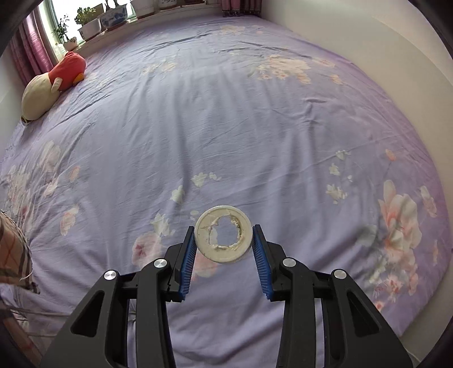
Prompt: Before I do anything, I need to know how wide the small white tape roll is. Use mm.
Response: 38

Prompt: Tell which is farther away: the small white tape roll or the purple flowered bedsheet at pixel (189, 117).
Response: purple flowered bedsheet

